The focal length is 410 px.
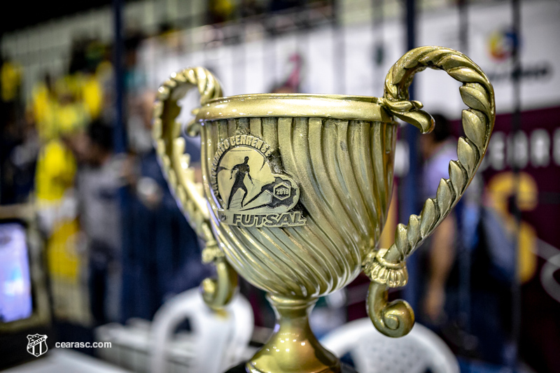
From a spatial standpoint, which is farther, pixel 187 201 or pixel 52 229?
pixel 52 229

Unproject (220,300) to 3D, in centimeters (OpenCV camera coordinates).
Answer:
(-7, 13, 47)

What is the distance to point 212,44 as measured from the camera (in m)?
2.23

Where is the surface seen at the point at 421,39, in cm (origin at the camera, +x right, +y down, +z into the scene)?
(57, -59, 164)

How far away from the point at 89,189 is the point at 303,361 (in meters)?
2.15

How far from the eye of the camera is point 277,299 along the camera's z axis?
0.42 m

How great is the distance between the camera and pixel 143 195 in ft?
6.41

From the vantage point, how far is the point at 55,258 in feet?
8.99

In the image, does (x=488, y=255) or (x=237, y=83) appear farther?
(x=237, y=83)

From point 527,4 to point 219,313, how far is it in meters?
1.54

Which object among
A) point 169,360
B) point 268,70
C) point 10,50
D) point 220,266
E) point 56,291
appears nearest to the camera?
point 220,266

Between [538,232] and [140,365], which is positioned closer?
[140,365]

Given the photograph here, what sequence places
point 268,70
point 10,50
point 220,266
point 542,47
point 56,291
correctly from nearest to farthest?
1. point 220,266
2. point 542,47
3. point 268,70
4. point 56,291
5. point 10,50

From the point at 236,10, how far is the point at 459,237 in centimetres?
164

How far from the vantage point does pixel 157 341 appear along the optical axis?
1.17 metres

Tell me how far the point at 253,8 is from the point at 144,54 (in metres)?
0.86

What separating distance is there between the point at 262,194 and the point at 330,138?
0.08 meters

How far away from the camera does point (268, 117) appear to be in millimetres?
345

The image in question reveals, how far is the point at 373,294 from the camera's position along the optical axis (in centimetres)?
38

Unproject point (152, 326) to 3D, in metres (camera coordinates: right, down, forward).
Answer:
(-0.51, 0.56, 1.62)

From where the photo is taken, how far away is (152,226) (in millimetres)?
2146

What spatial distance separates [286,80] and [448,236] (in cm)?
103

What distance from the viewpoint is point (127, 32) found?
2.76 metres
